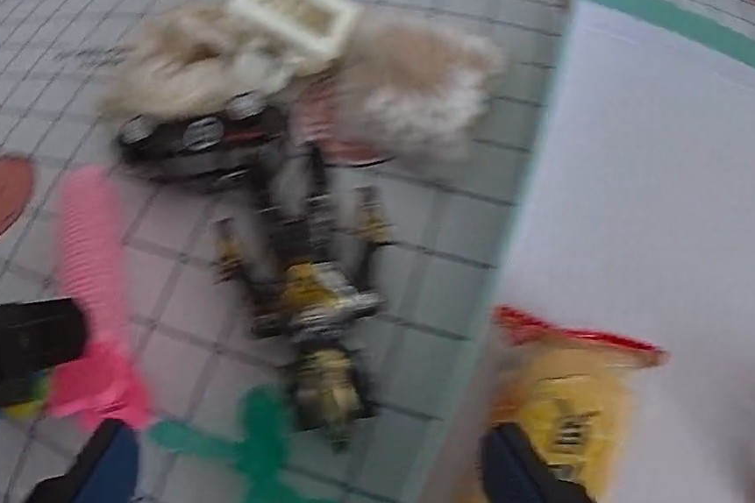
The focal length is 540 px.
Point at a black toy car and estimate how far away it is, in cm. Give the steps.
Location: (210, 150)
Edges: (198, 116), (213, 188)
Apparent size = sqrt((213 - 198)^2 + (188 - 116)^2) = 74 px
True size: about 2.9 cm
Distance = focal length * true size / apparent size = 540 * 2.9 / 74 = 21.2 cm
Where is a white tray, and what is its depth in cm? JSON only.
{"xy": [722, 209], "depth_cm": 17.7}
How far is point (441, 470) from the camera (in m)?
0.14
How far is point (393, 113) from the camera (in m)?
0.20
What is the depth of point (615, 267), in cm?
17.6
